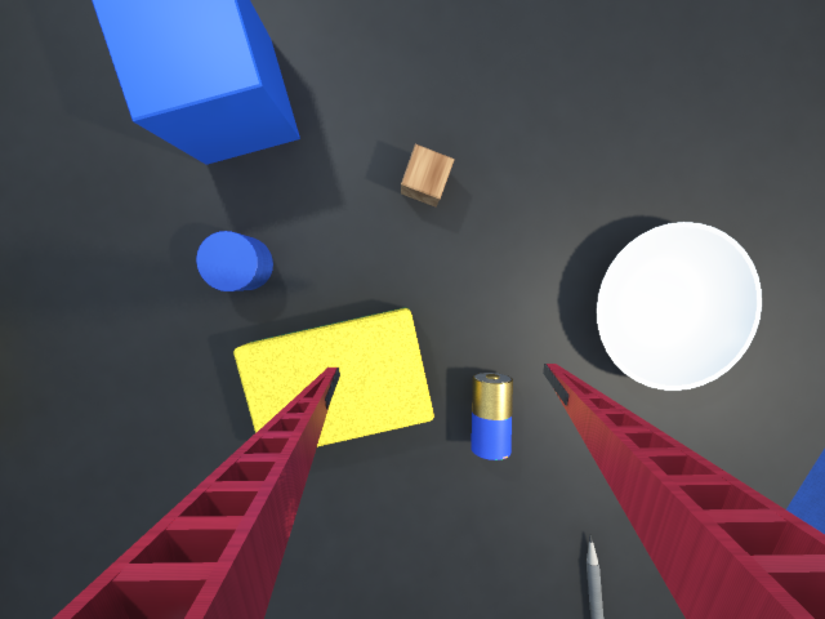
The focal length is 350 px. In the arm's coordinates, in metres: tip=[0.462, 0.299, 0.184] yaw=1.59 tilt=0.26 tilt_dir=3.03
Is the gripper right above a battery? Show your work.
Battery: pixel (491, 415)
Where the gripper would land: (423, 328)
Gap right in the picture ≈ 0.040 m
Gap up in the picture ≈ -0.052 m
Picture right, in the arm's axes = (cos(yaw), sin(yaw)) = (cos(1.59), sin(1.59)) = (-0.019, 1.000)
Picture up, in the arm's axes = (-sin(yaw), cos(yaw)) = (-1.000, -0.019)
Move = gap right × picture right + gap up × picture up = 0.040 × (-0.019, 1.000) + (-0.052) × (-1.000, -0.019) = (0.051, 0.041) m
Goal = tip + move = (0.462, 0.299) + (0.051, 0.041) = (0.513, 0.340) m
Length of the move = √(0.051² + 0.041²) = 0.065 m
Lined up (within 0.02 m)? 0.065 ≥ 0.02, so no
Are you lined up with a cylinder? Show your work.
Cylinder: pixel (233, 262)
Where the gripper would land: (423, 328)
Gap right in the picture ≈ -0.113 m
Gap up in the picture ≈ 0.046 m
Picture right, in the arm's axes = (cos(yaw), sin(yaw)) = (cos(1.59), sin(1.59)) = (-0.019, 1.000)
Picture up, in the arm's axes = (-sin(yaw), cos(yaw)) = (-1.000, -0.019)
Move = gap right × picture right + gap up × picture up = -0.113 × (-0.019, 1.000) + 0.046 × (-1.000, -0.019) = (-0.044, -0.114) m
Goal = tip + move = (0.462, 0.299) + (-0.044, -0.114) = (0.418, 0.185) m
Length of the move = √((-0.044)² + (-0.114)²) = 0.122 m
Lined up (within 0.02 m)? 0.122 ≥ 0.02, so no
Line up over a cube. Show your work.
Cube: pixel (426, 176)
Where the gripper would land: (423, 328)
Gap right in the picture ≈ 0.001 m
Gap up in the picture ≈ 0.095 m
Picture right, in the arm's axes = (cos(yaw), sin(yaw)) = (cos(1.59), sin(1.59)) = (-0.019, 1.000)
Picture up, in the arm's axes = (-sin(yaw), cos(yaw)) = (-1.000, -0.019)
Move = gap right × picture right + gap up × picture up = 0.001 × (-0.019, 1.000) + 0.095 × (-1.000, -0.019) = (-0.095, -0.001) m
Goal = tip + move = (0.462, 0.299) + (-0.095, -0.001) = (0.367, 0.298) m
Length of the move = √((-0.095)² + (-0.001)²) = 0.095 m
Lined up to begin with (within 0.02 m)? 0.095 ≥ 0.02, so no
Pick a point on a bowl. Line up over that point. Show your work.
Bowl: pixel (679, 306)
Where the gripper would land: (423, 328)
Gap right in the picture ≈ 0.176 m
Gap up in the picture ≈ 0.013 m
Picture right, in the arm's axes = (cos(yaw), sin(yaw)) = (cos(1.59), sin(1.59)) = (-0.019, 1.000)
Picture up, in the arm's axes = (-sin(yaw), cos(yaw)) = (-1.000, -0.019)
Move = gap right × picture right + gap up × picture up = 0.176 × (-0.019, 1.000) + 0.013 × (-1.000, -0.019) = (-0.016, 0.176) m
Goal = tip + move = (0.462, 0.299) + (-0.016, 0.176) = (0.446, 0.475) m
Length of the move = √((-0.016)² + 0.176²) = 0.177 m
Lined up to begin with (within 0.02 m)? 0.177 ≥ 0.02, so no
